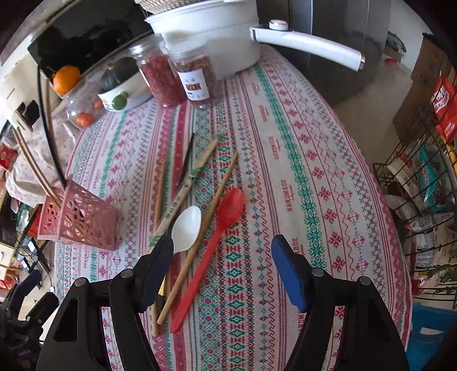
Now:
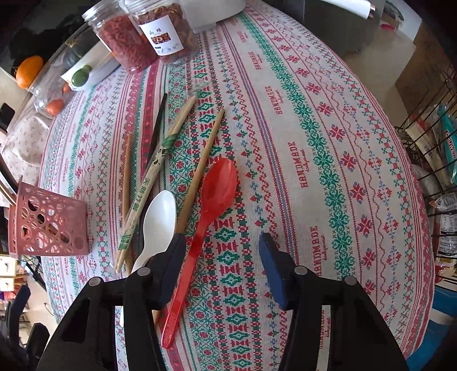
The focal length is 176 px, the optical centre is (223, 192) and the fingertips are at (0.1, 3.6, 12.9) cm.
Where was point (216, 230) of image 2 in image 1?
[226, 237]
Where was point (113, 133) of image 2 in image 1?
[148, 157]
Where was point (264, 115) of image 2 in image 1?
[265, 159]
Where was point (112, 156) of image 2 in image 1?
[147, 176]
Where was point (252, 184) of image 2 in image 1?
[253, 207]
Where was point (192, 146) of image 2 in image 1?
[213, 177]
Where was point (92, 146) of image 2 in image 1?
[127, 164]
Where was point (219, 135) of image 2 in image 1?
[233, 171]
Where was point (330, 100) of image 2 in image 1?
[316, 148]
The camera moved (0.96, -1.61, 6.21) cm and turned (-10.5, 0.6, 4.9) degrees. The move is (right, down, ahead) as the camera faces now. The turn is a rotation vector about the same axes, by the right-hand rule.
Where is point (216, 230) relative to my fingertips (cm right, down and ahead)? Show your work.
Match in image 1: (226, 237)
Lens distortion: small
With the camera's turn undone = (226, 237) rotated by (10.5, -0.6, -4.9) degrees = (226, 204)
Disparity in y = 204 − 230 = -26 px
Pixels from centre = 204 − 192 = 12 px
Depth = (focal length × move down − pixels from centre × move ahead) / disparity = (176 × (-1.61) − 12 × 6.21) / (-26) = (-283.36 − 74.52) / (-26) = -357.88 / (-26) = 13.8 cm
Right of the camera = (x − centre x) × depth / focal length = (216 − 223) × 13.8 / 176 = -0.5 cm
Down from the camera = (y − centre y) × depth / focal length = (230 − 192) × 13.8 / 176 = 3.0 cm
From the fingertips = (right, down, depth) − fingertips = (-0.5, 3.0, 13.8) − (0.1, 3.6, 12.9) = (-0.6, -0.6, 0.9) cm
If I closed now, would that point be between the fingertips? maybe
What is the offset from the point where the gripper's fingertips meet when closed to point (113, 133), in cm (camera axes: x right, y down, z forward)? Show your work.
Match in image 1: (148, 157)
Lens distortion: too large to triangulate
Depth ≈ 18.1 cm
Right of the camera ≈ -13.8 cm
Down from the camera ≈ -7.5 cm
From the fingertips = (right, down, depth) − fingertips = (-13.8, -7.5, 18.1) − (0.1, 3.6, 12.9) = (-13.9, -11.1, 5.2) cm
If I closed now, would that point be between the fingertips? no
